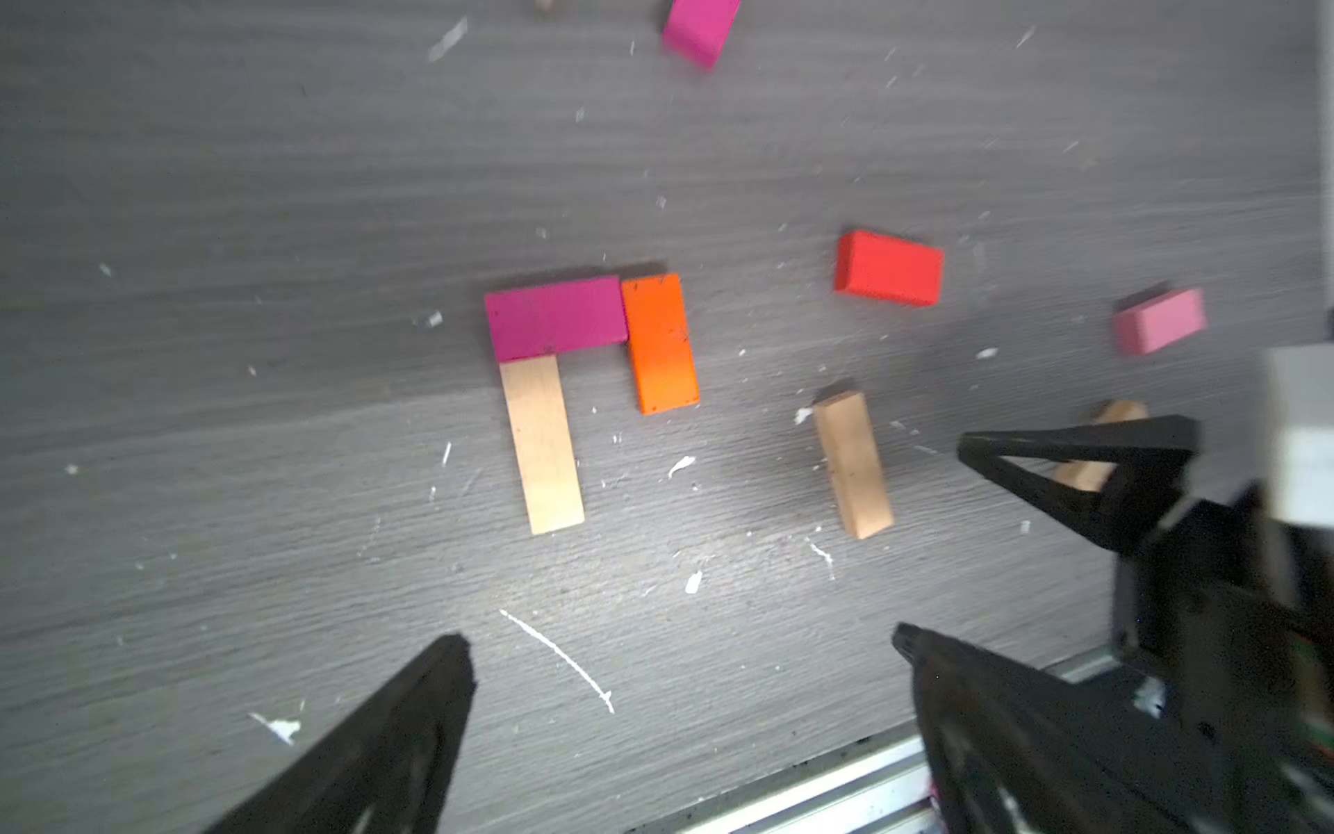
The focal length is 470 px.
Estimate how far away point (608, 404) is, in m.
0.23
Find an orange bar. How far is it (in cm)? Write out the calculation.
Pixel: (659, 343)
Edges: (628, 349), (689, 338)
Apparent size = sqrt((689 - 628)^2 + (349 - 338)^2) = 62 px
True size ≈ 2.9 cm
Distance from the camera = focal length * true size / apparent size = 470 * 2.9 / 62 = 22.0 cm
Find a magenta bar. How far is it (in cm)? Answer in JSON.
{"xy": [553, 317], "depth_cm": 20.5}
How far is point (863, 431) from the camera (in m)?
0.25
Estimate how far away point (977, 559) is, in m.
0.30
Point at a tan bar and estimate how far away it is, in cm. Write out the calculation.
Pixel: (542, 446)
Edges: (527, 359), (558, 529)
Apparent size = sqrt((558 - 527)^2 + (529 - 359)^2) = 173 px
True size ≈ 7.3 cm
Distance from the camera = focal length * true size / apparent size = 470 * 7.3 / 173 = 19.8 cm
